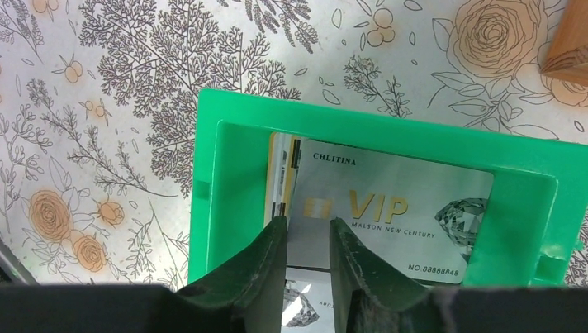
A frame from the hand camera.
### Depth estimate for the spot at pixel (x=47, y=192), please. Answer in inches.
10.2 inches

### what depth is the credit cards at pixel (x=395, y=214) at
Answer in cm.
14.7 centimetres

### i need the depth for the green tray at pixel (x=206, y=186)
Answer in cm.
12.6 centimetres

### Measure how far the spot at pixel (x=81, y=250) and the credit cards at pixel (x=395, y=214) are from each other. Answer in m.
0.227 metres

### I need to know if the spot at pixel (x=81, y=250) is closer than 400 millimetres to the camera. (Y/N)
Y

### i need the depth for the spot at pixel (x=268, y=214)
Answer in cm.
14.9 centimetres

